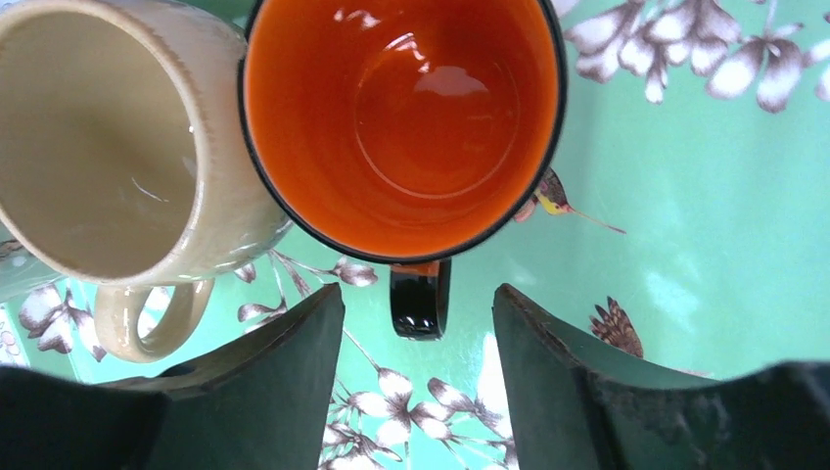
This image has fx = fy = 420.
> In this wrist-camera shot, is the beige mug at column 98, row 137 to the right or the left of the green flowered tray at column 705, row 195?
Left.
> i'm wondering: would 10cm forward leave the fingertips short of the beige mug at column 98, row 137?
Nope.
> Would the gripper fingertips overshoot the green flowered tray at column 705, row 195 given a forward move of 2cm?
Nope.
